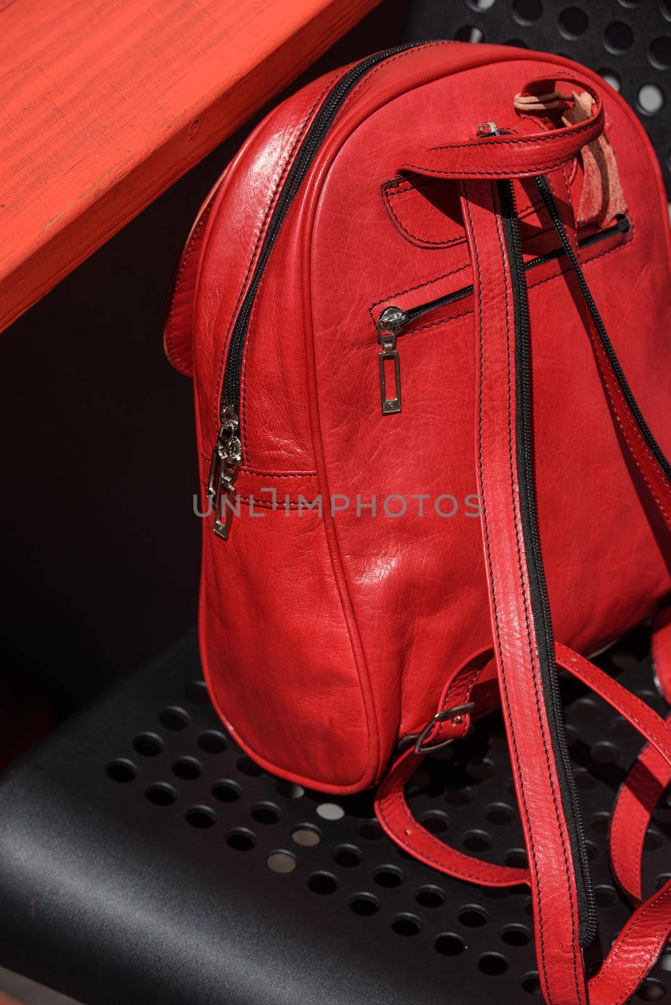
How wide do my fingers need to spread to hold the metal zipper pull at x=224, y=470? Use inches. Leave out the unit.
0.5

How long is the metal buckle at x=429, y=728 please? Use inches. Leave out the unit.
1.5

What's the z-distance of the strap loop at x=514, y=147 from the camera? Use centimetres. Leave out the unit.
59.2

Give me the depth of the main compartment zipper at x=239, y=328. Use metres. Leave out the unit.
0.602

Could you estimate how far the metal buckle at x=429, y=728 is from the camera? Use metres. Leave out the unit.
0.638

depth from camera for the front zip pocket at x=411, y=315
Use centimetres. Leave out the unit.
60.9

